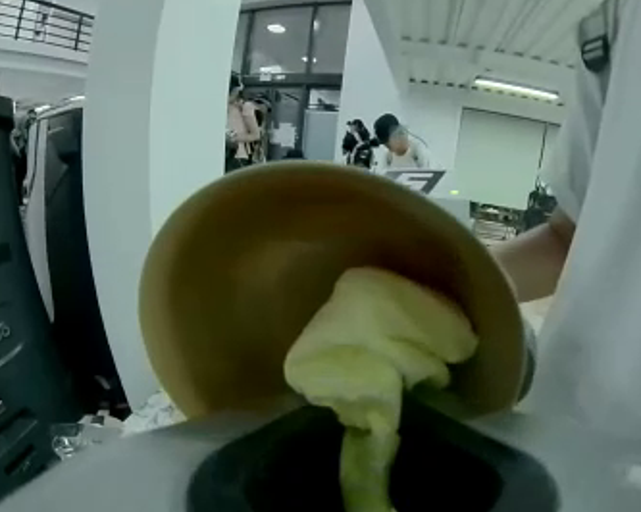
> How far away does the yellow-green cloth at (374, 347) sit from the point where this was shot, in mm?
Roughly 93 millimetres from the viewpoint.
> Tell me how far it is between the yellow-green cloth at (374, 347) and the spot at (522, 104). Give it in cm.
About 543.0 centimetres apart.
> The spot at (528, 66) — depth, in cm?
Roughly 276.0 centimetres from the viewpoint.
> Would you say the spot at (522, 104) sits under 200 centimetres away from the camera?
Nope
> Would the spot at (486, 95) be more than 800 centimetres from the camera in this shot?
Nope
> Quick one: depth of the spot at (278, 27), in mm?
4876 millimetres.
